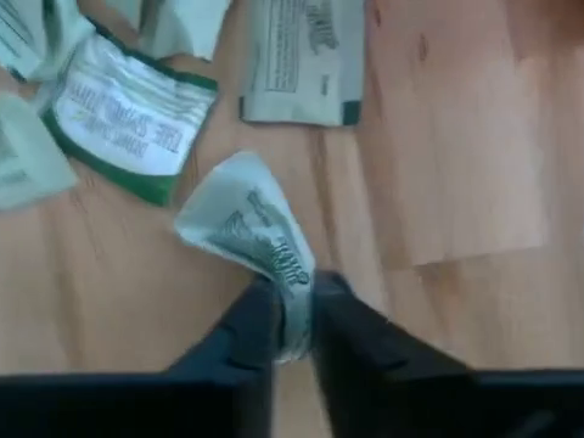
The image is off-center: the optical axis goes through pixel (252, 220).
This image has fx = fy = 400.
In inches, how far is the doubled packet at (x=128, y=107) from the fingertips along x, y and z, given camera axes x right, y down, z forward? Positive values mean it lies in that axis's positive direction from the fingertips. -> (-1.7, -1.9, -0.2)
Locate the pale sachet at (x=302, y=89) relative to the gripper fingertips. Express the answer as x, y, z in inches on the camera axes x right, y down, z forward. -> (0.0, -2.1, -0.3)
